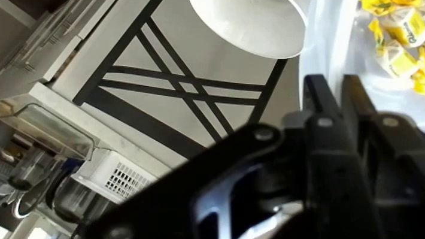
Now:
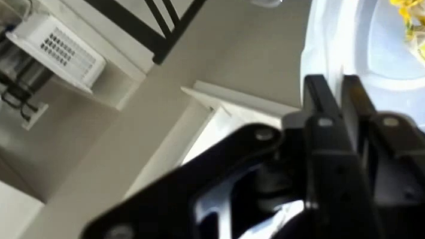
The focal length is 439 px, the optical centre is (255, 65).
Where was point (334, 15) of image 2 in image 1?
moved
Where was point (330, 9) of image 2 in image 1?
moved
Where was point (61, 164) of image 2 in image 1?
out of view
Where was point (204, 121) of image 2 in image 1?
out of view
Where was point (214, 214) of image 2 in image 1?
on the gripper
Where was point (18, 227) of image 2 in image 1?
out of view
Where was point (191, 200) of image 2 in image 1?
on the gripper
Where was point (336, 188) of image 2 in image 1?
on the gripper
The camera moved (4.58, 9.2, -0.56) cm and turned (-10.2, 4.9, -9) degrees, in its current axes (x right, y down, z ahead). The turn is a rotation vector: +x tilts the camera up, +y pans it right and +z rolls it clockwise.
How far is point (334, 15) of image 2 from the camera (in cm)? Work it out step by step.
In image 1: it moved, so can't triangulate
Depth by eye ≈ 16.3 cm
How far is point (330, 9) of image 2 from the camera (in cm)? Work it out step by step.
In image 1: it moved, so can't triangulate
Depth by eye ≈ 16.8 cm
